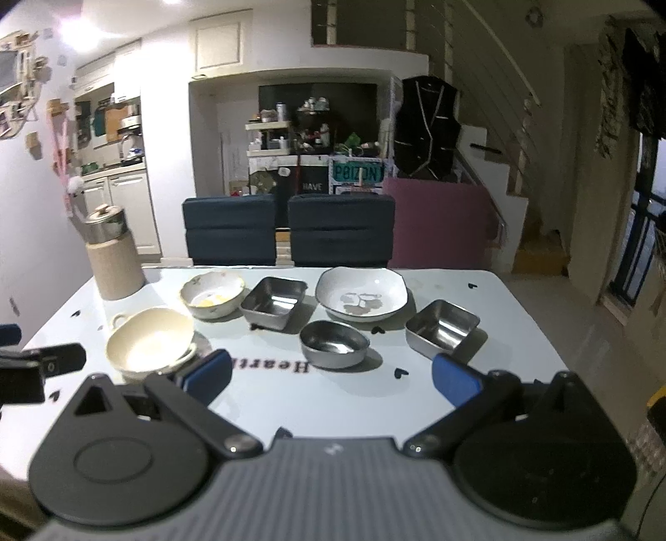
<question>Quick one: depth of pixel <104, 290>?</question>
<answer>666 mm</answer>
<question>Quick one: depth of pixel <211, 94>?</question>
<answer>2149 mm</answer>
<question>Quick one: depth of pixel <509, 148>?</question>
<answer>1947 mm</answer>
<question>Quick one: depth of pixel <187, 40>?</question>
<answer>1568 mm</answer>
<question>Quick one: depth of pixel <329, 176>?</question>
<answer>2149 mm</answer>
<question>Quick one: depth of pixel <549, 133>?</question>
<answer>1923 mm</answer>
